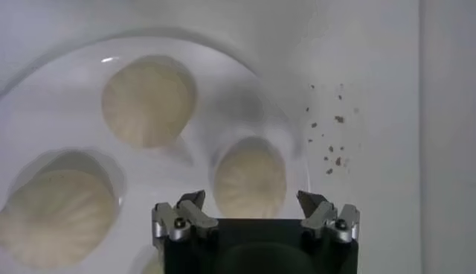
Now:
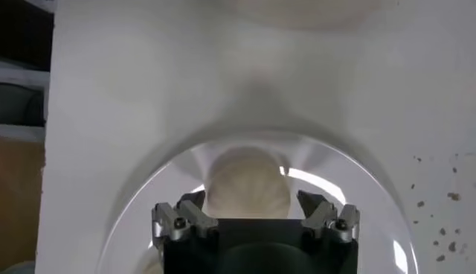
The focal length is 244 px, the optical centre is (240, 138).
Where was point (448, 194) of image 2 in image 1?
[335, 117]
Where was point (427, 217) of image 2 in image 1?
[319, 137]
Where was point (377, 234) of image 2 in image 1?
[277, 150]
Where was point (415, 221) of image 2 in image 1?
[310, 140]
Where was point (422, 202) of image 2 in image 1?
[315, 124]
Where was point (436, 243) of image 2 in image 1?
[326, 158]
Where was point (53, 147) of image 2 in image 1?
out of view
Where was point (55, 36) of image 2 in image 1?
out of view
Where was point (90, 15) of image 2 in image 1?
out of view
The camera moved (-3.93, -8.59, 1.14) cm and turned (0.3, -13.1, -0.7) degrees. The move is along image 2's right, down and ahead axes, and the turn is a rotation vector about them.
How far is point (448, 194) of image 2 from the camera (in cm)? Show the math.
In image 1: (335, 117)
Lens distortion: small
Corrected for the turn = (335, 117) rotated by (-0.3, 13.1, 0.7) degrees = (407, 117)
Parallax in y = 117 − 194 = -77 px
Pixels from centre = 117 − 138 = -21 px
Depth = (focal length × move down − pixels from centre × move ahead) ÷ parallax = (244 × (-8.59) − (-21) × 1.14) ÷ (-77) = (-2095.96 − (-23.94)) ÷ (-77) = -2072.02 ÷ (-77) = 26.9 cm
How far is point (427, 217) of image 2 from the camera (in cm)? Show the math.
In image 1: (319, 137)
Lens distortion: small
Corrected for the turn = (319, 137) rotated by (-0.3, 13.1, 0.7) degrees = (387, 140)
Parallax in y = 140 − 217 = -77 px
Pixels from centre = 140 − 138 = 2 px
Depth = (focal length × move down − pixels from centre × move ahead) ÷ parallax = (244 × (-8.59) − 2 × 1.14) ÷ (-77) = (-2095.96 − 2.28) ÷ (-77) = -2098.24 ÷ (-77) = 27.2 cm
